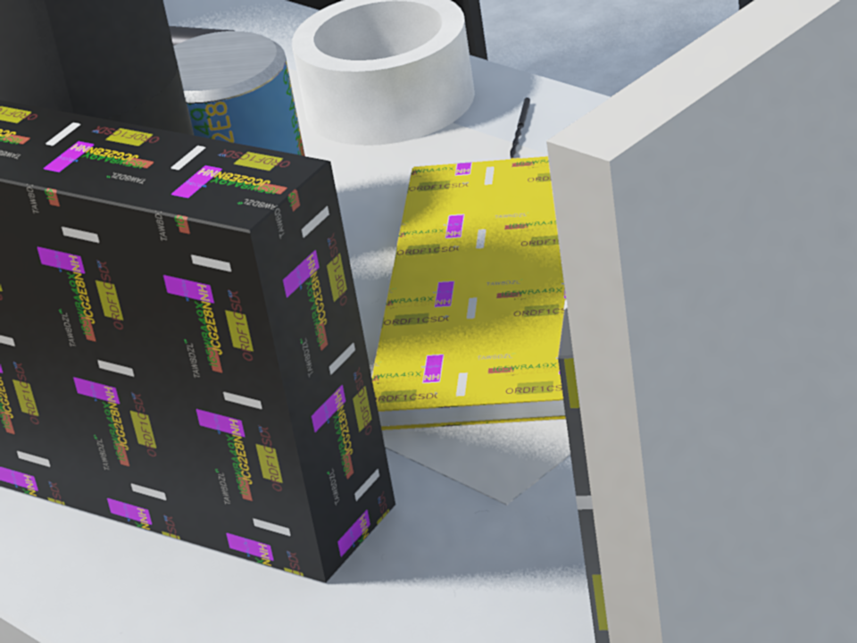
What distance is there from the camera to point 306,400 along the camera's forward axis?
3.025ft

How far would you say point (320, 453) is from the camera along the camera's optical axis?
3.080ft

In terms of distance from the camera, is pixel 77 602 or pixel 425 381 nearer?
pixel 77 602

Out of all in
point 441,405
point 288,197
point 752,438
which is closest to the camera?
point 752,438

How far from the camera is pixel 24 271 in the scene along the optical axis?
95.4 centimetres

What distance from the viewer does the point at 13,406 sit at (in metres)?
1.01

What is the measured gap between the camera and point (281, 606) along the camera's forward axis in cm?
95.5

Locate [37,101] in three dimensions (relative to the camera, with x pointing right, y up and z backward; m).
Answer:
(-0.177, 0.099, -1.009)

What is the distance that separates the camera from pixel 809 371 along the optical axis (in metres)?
0.63

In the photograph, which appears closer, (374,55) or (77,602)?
(77,602)

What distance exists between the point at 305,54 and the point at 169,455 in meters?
0.38

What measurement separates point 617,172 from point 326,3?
1.95 m

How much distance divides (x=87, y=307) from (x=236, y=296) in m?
0.09

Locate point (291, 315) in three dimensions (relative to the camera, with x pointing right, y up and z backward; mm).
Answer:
(-55, 2, -901)

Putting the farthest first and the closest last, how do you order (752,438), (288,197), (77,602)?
(77,602) → (288,197) → (752,438)

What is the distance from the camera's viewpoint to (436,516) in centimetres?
99.1

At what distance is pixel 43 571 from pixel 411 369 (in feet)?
0.65

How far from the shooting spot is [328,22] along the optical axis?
1.32 meters

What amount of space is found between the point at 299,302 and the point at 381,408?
5.95 inches

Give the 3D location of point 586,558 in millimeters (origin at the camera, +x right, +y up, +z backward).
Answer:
(60, -89, -843)

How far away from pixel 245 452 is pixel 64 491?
5.05 inches

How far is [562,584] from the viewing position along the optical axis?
941 mm
